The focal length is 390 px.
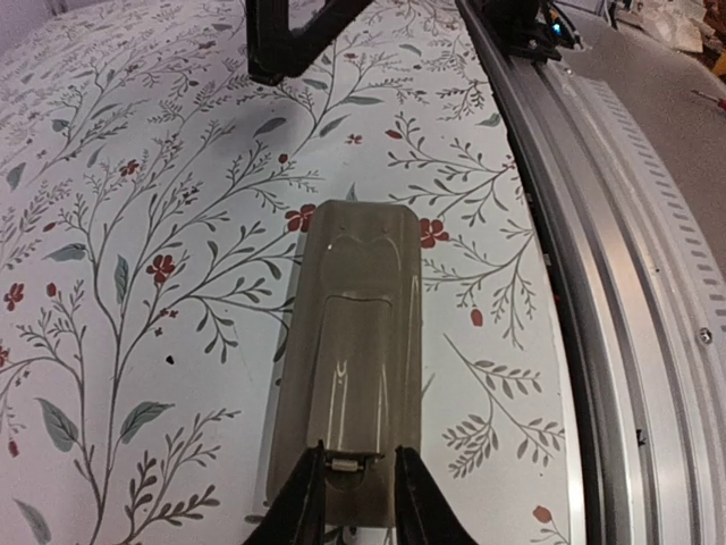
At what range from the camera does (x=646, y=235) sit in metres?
0.195

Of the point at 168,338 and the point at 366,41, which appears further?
the point at 366,41

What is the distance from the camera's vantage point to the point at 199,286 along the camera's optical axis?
6.43 inches

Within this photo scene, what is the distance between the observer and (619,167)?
0.231 metres

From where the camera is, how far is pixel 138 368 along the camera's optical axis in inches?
5.50

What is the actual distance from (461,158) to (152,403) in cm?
20.7

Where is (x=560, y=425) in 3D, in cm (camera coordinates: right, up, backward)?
(8.2, -6.4, -13.5)

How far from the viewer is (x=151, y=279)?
164mm

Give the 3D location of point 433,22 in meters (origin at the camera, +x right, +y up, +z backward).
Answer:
(0.081, 0.266, -0.359)

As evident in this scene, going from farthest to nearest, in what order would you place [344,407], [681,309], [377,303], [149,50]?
1. [149,50]
2. [681,309]
3. [377,303]
4. [344,407]

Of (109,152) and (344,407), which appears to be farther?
(109,152)

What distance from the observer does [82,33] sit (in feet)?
1.209

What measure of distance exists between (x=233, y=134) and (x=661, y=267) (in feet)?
0.904

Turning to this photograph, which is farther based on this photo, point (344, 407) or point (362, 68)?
point (362, 68)

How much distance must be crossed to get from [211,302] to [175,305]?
17mm

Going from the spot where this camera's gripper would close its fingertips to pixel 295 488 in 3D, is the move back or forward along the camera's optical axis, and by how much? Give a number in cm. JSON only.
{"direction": "back", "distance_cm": 2.2}

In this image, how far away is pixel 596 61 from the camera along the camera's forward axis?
346 millimetres

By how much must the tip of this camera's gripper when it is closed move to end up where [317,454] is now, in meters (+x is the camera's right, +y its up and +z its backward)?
(-0.011, 0.006, 0.007)

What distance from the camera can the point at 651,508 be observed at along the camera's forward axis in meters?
0.111

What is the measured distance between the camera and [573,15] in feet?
1.508

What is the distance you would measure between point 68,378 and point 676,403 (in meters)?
0.283

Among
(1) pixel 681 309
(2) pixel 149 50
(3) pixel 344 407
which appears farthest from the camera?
(2) pixel 149 50

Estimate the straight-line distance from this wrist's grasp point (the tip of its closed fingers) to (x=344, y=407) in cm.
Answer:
2.1

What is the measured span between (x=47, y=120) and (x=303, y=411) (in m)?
0.332

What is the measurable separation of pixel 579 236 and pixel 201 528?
22.5 centimetres

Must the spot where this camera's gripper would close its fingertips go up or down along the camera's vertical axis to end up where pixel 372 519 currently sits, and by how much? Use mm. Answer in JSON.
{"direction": "down", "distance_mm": 24}

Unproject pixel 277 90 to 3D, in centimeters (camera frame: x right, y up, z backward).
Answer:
(-6.0, 12.8, -25.7)
